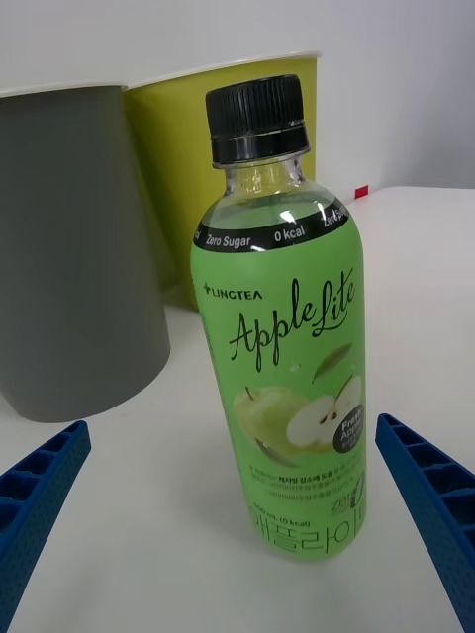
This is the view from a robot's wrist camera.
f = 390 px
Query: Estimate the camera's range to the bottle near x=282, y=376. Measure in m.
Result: about 0.135 metres
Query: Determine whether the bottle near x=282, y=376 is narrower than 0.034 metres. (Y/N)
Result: N
